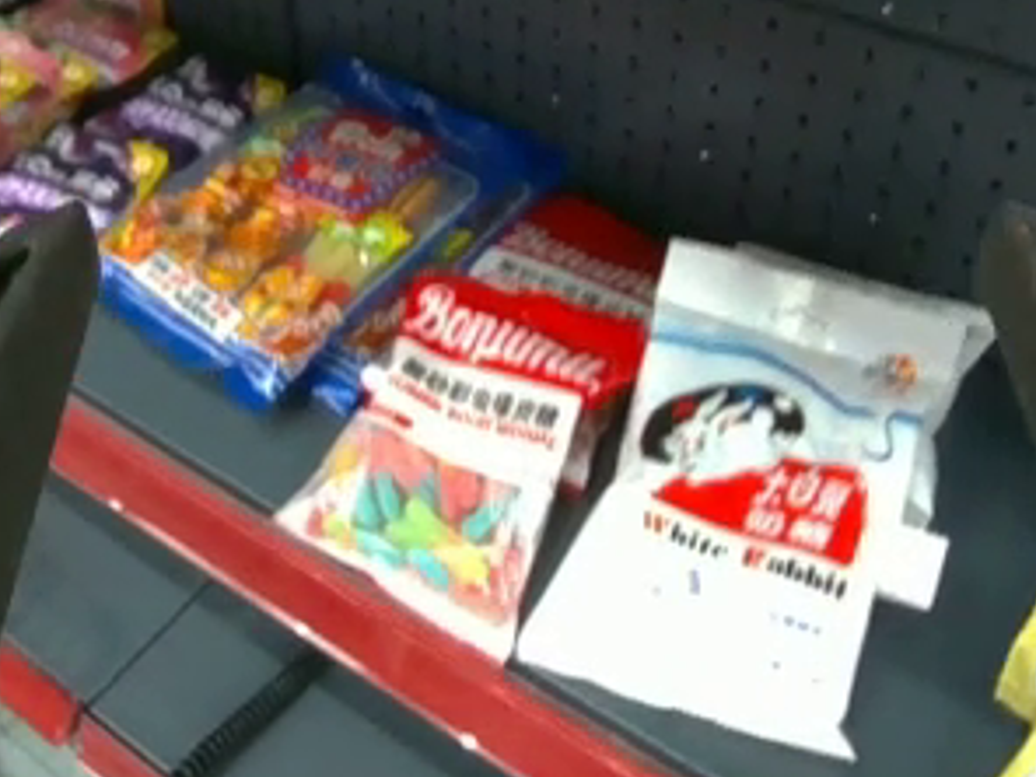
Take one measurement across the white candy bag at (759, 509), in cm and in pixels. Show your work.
True span: about 21.7 cm
Opposite edges: (692, 711), (837, 276)
Span in pixels = sqrt((837 - 692)^2 + (711 - 276)^2) = 459 px
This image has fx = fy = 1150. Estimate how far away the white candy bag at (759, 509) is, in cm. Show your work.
Distance from the camera = focal length * true span / span in pixels = 1150 * 21.7 / 459 = 54.4 cm
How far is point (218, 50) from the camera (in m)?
0.854
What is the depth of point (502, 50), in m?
0.695
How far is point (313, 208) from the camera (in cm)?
66.2
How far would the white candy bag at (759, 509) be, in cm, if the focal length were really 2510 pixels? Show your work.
Distance from the camera = focal length * true span / span in pixels = 2510 * 21.7 / 459 = 118.7 cm
